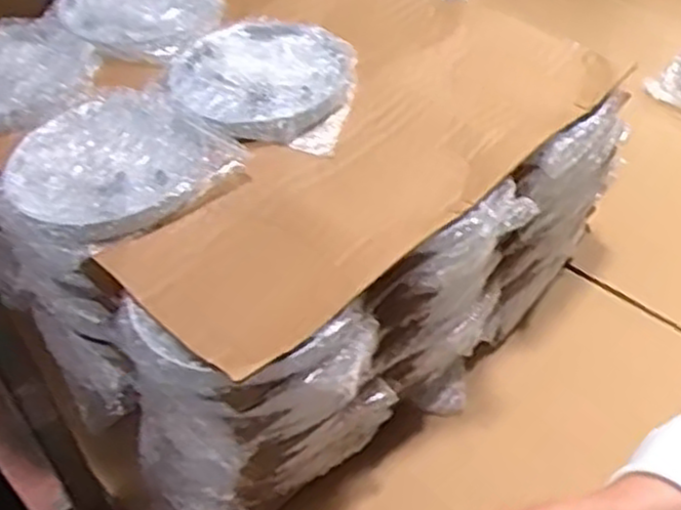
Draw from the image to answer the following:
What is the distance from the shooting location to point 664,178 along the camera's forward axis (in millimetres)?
761

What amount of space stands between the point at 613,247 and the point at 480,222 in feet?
0.818

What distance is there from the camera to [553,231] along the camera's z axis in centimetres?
62.8

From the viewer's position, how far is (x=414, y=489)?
57.9 centimetres

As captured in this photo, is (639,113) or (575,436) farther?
(639,113)

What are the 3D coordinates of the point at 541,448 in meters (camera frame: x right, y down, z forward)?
(0.152, 0.147, 0.596)

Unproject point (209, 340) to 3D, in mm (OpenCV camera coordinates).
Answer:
(-77, 50, 461)

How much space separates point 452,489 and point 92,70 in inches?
16.86

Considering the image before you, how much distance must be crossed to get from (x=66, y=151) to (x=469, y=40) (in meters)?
0.328

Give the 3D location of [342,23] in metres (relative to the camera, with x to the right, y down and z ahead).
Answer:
(0.001, -0.196, 0.663)

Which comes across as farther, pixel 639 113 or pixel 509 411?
pixel 639 113

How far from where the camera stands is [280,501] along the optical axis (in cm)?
53.4

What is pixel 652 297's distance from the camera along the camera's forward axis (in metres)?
0.662

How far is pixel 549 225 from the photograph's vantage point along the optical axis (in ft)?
2.018

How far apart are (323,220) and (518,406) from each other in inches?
9.00

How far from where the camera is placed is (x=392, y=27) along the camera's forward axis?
0.662 m

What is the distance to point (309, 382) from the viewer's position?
1.486 feet

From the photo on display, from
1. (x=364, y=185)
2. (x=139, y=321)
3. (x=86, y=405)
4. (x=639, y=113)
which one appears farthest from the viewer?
(x=639, y=113)

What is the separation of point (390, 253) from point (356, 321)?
4.8 cm

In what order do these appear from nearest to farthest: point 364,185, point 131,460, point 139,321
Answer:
point 139,321, point 364,185, point 131,460

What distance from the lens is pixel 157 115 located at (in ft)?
1.876

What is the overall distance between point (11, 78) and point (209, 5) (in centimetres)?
17.3

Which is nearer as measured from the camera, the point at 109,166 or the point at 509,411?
the point at 109,166
